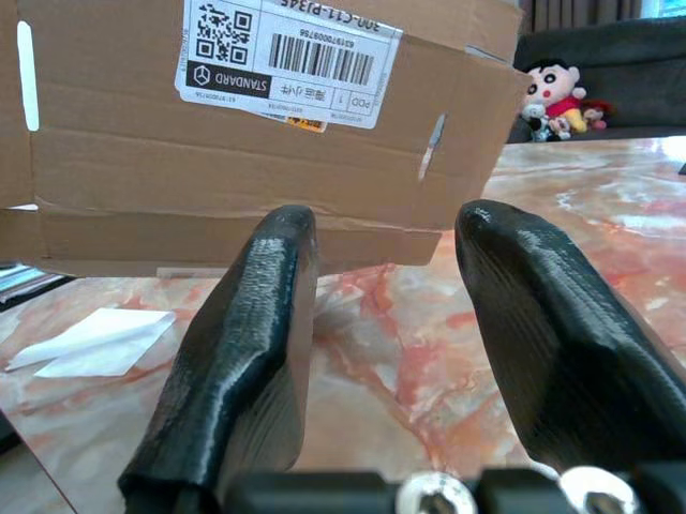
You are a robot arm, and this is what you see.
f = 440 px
distance the spot at pixel x=62, y=197 to the spot at pixel x=166, y=235 (centimetres) = 4.7
the spot at pixel x=443, y=107 z distance from camera (centimetres) = 23.5
the spot at pixel x=166, y=235 distance from viewpoint (centimetres) = 22.3
range to the spot at pixel x=21, y=136 (centimetres) = 18.2
the spot at pixel x=65, y=210–the spot at pixel x=224, y=41 distance (centimetres) = 10.6
